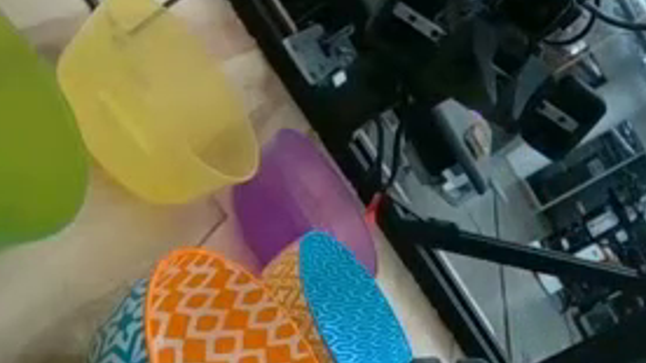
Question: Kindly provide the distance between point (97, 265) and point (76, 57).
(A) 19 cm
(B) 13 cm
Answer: (B) 13 cm

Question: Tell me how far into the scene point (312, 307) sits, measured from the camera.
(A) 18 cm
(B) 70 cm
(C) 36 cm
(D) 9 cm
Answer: (C) 36 cm

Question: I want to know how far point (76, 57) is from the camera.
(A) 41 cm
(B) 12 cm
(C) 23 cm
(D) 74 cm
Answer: (A) 41 cm

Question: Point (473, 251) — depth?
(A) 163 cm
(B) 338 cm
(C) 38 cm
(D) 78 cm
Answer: (D) 78 cm

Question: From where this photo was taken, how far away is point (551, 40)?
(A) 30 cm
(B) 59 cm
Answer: (B) 59 cm

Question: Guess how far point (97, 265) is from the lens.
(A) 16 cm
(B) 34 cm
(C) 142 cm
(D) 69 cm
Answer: (B) 34 cm

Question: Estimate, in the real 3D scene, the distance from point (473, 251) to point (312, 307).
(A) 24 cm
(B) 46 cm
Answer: (B) 46 cm

